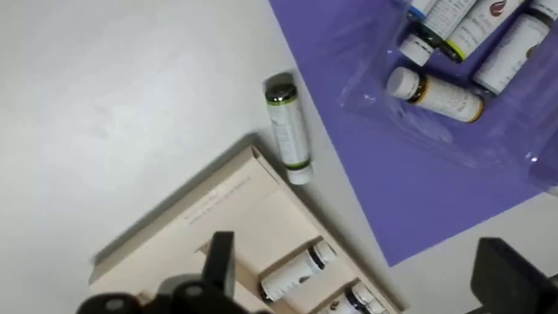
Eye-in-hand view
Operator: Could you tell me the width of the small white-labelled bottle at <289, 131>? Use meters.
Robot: 0.025 meters
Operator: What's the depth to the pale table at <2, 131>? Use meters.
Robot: 0.316 meters
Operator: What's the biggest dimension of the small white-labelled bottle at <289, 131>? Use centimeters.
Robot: 8.8 centimeters
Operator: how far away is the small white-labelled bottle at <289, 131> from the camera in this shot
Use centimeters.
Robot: 33.3 centimeters
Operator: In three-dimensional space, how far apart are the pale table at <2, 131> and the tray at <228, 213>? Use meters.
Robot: 0.172 meters
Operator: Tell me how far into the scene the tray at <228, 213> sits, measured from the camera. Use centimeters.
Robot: 35.7 centimeters
